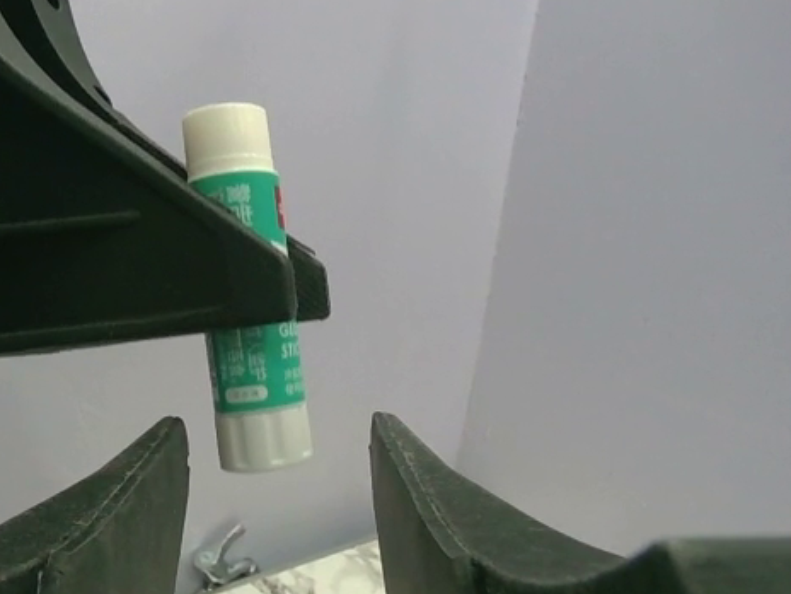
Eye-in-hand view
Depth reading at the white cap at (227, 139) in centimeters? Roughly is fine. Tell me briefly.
The depth is 13 cm.

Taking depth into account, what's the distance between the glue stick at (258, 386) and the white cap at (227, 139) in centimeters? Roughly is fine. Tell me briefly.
Somewhere around 5 cm.

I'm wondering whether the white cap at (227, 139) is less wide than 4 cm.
Yep.

